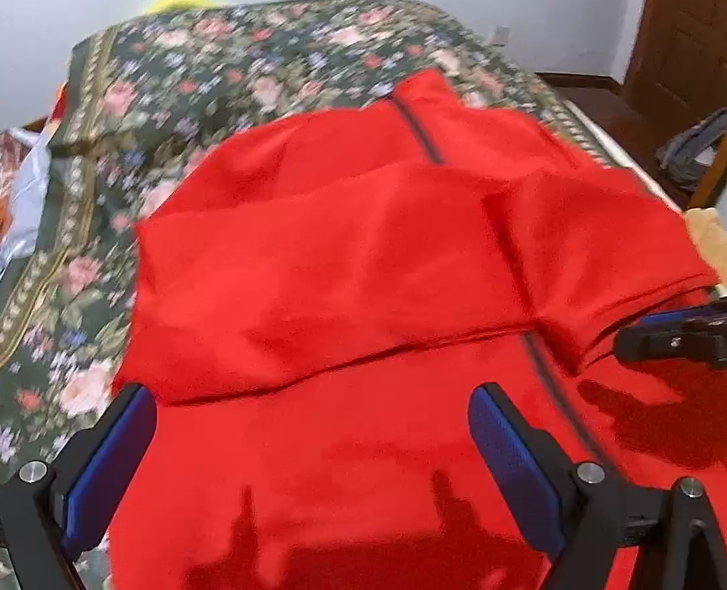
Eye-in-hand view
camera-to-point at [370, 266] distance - 275 mm
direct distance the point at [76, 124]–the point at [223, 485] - 437 mm
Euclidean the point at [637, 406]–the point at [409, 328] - 166 mm
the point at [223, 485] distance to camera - 209 mm
